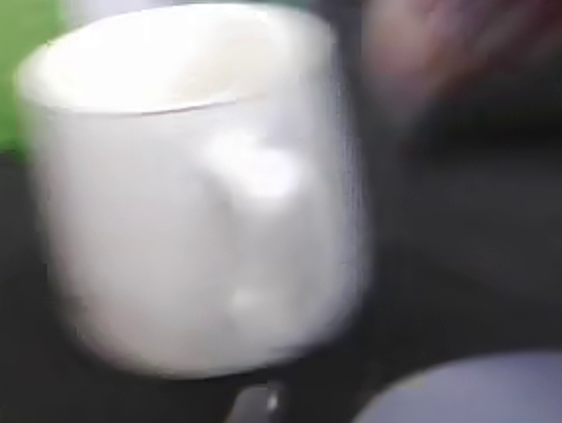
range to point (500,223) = 13.5 inches
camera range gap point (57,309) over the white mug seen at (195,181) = 2.8 inches
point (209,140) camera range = 9.9 inches
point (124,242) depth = 10.5 inches
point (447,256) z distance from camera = 12.9 inches
